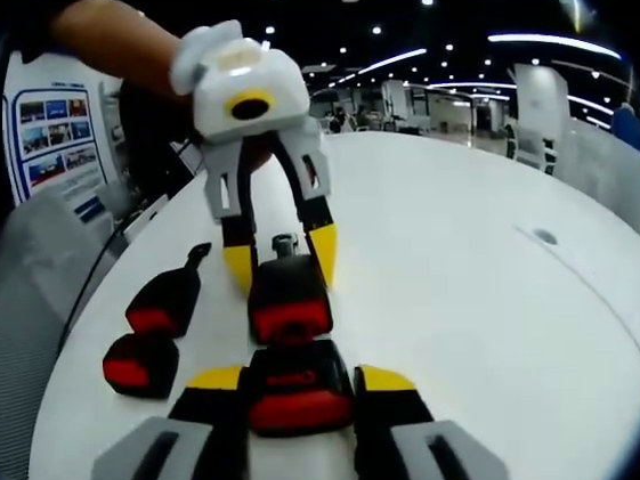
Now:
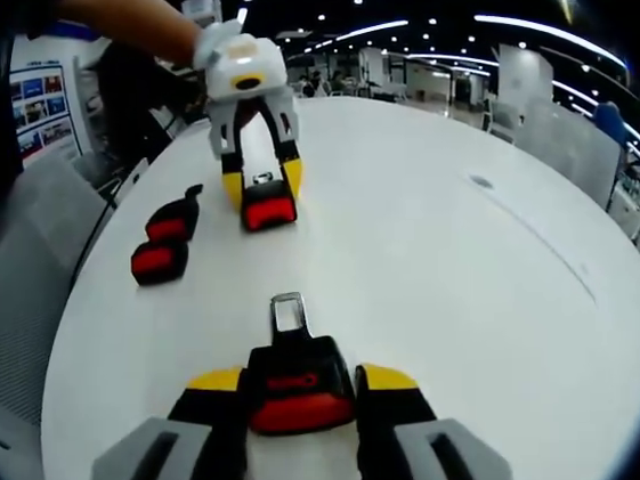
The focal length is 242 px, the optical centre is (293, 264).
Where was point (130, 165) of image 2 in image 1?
[152, 199]
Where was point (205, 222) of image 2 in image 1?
[206, 304]
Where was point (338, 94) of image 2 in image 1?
[364, 129]
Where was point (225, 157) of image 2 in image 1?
[227, 222]
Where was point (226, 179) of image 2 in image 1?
[229, 254]
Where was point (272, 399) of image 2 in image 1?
on the gripper
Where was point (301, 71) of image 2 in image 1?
[326, 106]
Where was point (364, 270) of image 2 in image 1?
hidden
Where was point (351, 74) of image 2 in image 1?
[376, 108]
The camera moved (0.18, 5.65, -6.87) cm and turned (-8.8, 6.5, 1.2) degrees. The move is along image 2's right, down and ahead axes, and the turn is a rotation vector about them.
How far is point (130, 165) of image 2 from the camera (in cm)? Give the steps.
In image 1: (152, 199)
Lens distortion: too large to triangulate
Depth ~ 96.4 cm
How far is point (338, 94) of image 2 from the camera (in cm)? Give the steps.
In image 1: (364, 129)
Lens distortion: too large to triangulate
Depth ~ 445.1 cm
